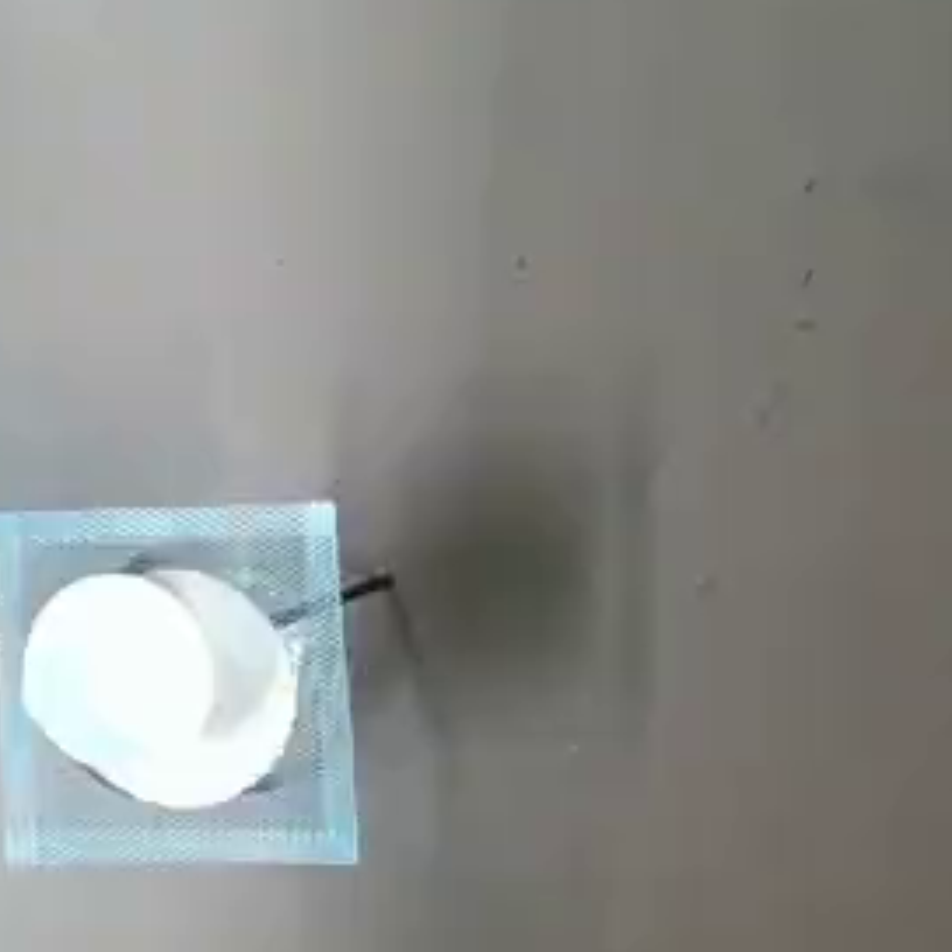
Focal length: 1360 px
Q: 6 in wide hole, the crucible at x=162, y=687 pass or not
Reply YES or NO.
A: YES
